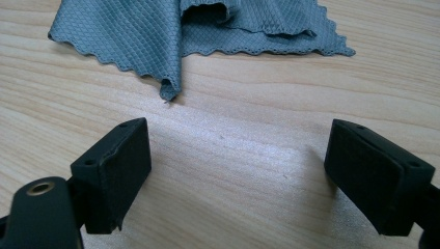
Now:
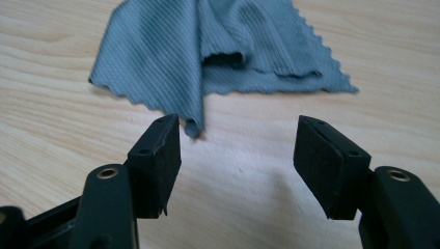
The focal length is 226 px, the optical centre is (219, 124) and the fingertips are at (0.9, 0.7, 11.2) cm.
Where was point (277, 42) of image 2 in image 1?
out of view
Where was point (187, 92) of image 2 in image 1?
[163, 51]
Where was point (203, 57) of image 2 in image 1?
[183, 11]
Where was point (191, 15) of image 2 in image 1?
out of view
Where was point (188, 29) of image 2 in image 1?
out of view
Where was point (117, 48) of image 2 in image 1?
[84, 0]
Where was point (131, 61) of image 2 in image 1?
[100, 16]
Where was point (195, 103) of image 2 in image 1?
[172, 62]
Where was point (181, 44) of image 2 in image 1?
out of view
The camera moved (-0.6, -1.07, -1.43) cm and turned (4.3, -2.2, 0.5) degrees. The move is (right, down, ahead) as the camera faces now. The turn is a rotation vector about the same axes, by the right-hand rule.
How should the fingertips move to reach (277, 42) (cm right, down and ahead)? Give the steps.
In image 1: out of view, so can't triangulate
Depth by eye ≈ 16.0 cm
Right of the camera = (x - centre x) × depth / focal length = (277 - 219) × 16.0 / 226 = 4.1 cm
Down from the camera = (y - centre y) × depth / focal length = (42 - 124) × 16.0 / 226 = -5.8 cm
From the fingertips = (right, down, depth) - fingertips = (4.1, -5.8, 16.0) - (0.9, 0.7, 11.2) = (3.2, -6.5, 4.8) cm
Would the fingertips close on that exact spot? no
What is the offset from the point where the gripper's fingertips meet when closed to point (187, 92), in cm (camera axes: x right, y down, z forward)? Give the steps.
In image 1: (163, 51)
Lens distortion: small
Without the rotation = (163, 51) rotated by (-4.3, 2.2, -0.5) degrees = (173, 70)
Shift in y = 70 - 92 = -22 px
Pixels from centre = 70 - 124 = -54 px
Depth = (focal length × move down - pixels from centre × move ahead) / shift = (226 × (-1.07) - (-54) × (-1.43)) / (-22) = (-241.82 - 77.22) / (-22) = -319.04 / (-22) = 14.5 cm
Right of the camera = (x - centre x) × depth / focal length = (187 - 219) × 14.5 / 226 = -2.1 cm
Down from the camera = (y - centre y) × depth / focal length = (92 - 124) × 14.5 / 226 = -2.1 cm
From the fingertips = (right, down, depth) - fingertips = (-2.1, -2.1, 14.5) - (0.9, 0.7, 11.2) = (-3.0, -2.8, 3.3) cm
Would the fingertips close on that exact spot? no
